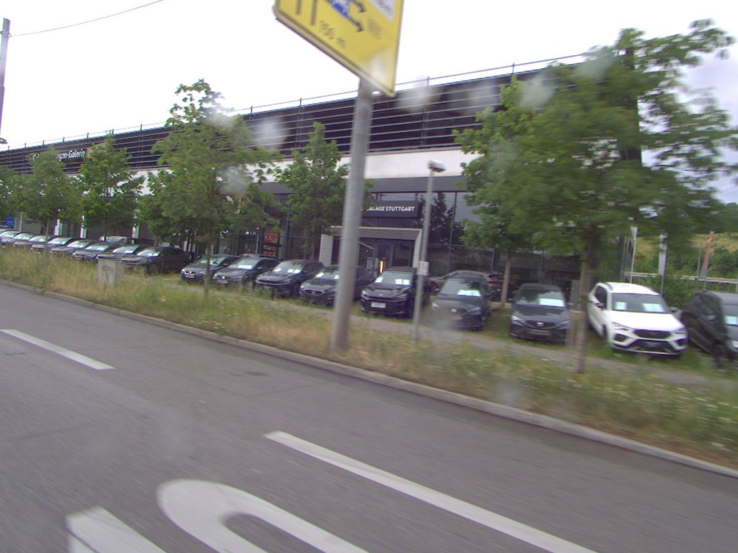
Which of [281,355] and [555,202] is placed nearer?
[555,202]

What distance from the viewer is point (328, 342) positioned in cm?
893

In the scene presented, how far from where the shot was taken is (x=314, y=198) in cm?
2149

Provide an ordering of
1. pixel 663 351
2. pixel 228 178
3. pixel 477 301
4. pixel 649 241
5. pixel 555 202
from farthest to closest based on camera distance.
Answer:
pixel 477 301 → pixel 228 178 → pixel 663 351 → pixel 649 241 → pixel 555 202

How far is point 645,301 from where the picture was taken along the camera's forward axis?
1380 centimetres

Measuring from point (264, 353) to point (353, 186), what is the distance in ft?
11.7

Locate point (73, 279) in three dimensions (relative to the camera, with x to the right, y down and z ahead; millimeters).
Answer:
(-9818, 85, 14894)

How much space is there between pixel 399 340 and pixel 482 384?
310 centimetres

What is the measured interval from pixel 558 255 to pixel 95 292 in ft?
41.9

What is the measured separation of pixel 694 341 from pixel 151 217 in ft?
90.0

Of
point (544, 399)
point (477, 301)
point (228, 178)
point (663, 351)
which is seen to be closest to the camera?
point (544, 399)

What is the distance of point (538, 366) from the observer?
8602 mm

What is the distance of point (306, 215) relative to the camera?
22.5 meters

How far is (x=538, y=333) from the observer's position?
13017mm

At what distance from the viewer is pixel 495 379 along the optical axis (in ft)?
24.3

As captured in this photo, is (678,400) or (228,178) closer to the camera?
(678,400)

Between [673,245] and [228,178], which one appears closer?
[673,245]

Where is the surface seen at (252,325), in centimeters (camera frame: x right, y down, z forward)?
(-258, 103, 1000)

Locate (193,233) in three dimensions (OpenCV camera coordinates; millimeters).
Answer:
(-11239, -2619, 28865)

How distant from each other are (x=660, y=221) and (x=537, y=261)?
33903 millimetres

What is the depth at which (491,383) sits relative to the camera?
284 inches

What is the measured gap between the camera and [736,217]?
6.80m

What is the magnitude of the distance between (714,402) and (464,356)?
13.1 ft
